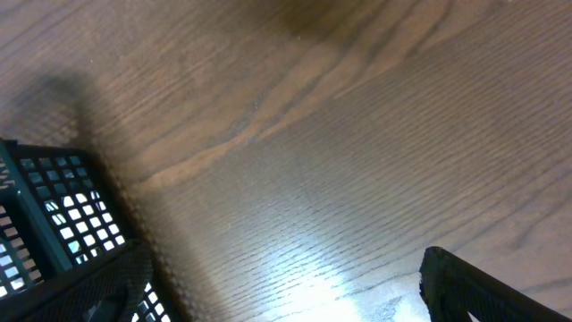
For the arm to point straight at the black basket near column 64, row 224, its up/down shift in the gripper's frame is 6.5 cm down.
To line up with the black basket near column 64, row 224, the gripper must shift left.
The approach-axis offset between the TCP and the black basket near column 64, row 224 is 10.6 cm.
